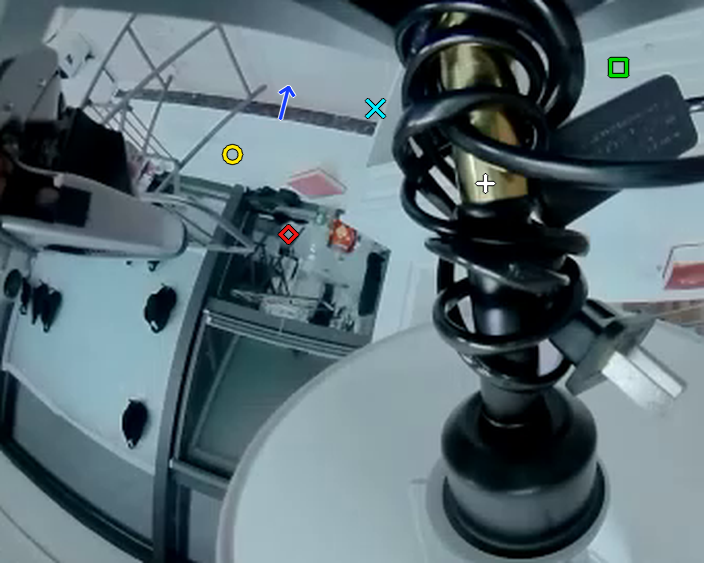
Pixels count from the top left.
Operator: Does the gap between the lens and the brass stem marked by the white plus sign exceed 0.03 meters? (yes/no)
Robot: Yes
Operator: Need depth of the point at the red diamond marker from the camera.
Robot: 2.75 meters
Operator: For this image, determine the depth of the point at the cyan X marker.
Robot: 1.36 meters
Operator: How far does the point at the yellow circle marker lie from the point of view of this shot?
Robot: 1.60 meters
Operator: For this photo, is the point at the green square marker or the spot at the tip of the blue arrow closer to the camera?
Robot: The point at the green square marker
